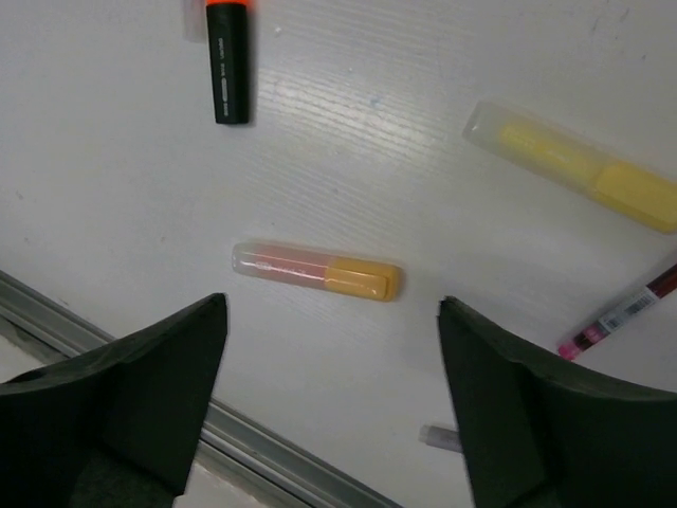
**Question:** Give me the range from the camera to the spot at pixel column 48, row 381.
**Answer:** Approx. 7.2 centimeters

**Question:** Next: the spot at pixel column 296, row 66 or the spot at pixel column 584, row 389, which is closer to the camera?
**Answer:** The spot at pixel column 584, row 389

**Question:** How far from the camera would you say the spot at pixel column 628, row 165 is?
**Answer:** Approx. 20.7 centimeters

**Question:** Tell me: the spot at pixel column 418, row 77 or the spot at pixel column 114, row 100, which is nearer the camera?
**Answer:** The spot at pixel column 418, row 77

